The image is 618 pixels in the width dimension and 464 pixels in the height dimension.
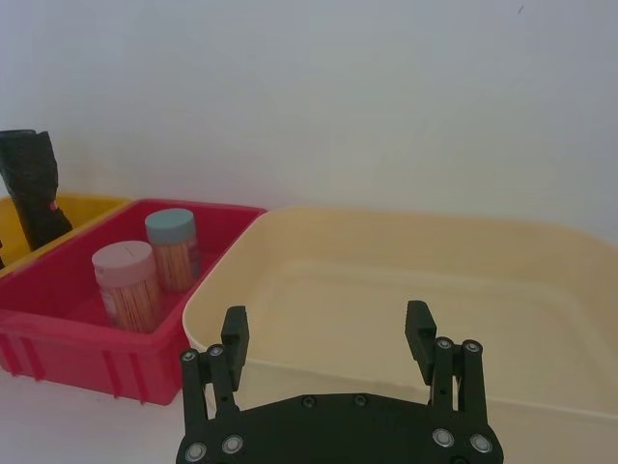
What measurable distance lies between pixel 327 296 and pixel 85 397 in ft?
0.785

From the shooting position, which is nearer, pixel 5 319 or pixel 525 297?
pixel 5 319

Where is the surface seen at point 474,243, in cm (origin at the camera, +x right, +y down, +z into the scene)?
(18.3, 1.3, 42.2)

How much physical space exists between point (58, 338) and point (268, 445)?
9.17 inches

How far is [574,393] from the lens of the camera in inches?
11.94

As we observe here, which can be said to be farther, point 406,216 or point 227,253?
point 406,216

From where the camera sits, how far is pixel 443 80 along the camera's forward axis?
0.375 m

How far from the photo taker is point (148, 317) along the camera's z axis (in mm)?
347

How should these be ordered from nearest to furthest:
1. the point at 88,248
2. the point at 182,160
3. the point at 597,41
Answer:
the point at 597,41 → the point at 88,248 → the point at 182,160

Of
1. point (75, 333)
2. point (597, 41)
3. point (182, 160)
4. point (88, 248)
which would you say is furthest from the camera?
point (182, 160)

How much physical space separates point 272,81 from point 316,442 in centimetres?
38.4

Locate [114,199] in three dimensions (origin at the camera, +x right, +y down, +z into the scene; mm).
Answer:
(-253, -41, 491)

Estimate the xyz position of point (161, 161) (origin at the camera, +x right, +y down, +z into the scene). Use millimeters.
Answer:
(-188, -88, 484)

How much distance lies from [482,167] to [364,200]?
0.428 feet

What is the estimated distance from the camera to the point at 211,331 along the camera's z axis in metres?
0.305

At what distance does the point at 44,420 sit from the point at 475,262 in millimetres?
427

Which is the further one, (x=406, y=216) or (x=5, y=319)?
(x=406, y=216)

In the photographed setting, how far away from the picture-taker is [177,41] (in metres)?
0.417

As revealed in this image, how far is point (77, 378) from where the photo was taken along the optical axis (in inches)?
11.77

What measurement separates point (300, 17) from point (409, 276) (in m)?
0.304

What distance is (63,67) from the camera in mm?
461

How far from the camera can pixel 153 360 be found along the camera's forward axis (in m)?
0.261

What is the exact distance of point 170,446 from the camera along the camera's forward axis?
26.4 cm
